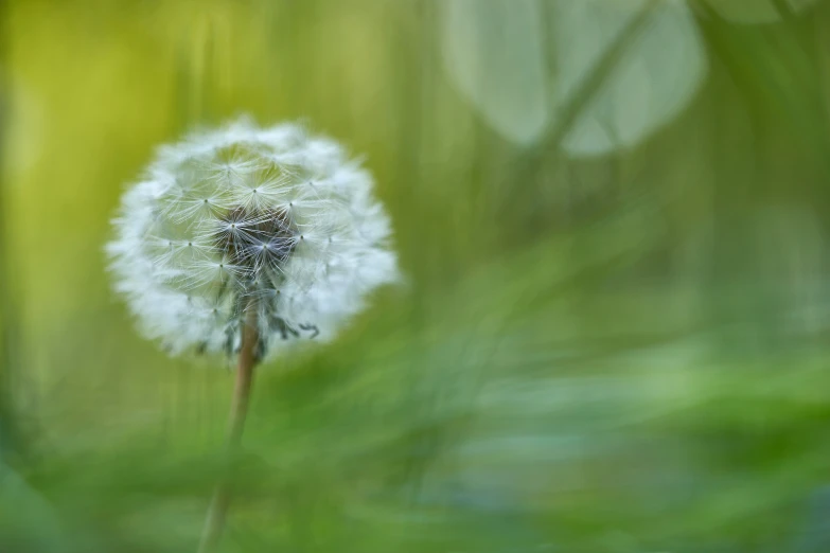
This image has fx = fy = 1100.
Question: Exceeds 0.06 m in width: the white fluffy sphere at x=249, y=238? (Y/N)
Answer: N.

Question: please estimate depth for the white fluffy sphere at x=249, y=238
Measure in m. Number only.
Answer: 0.173

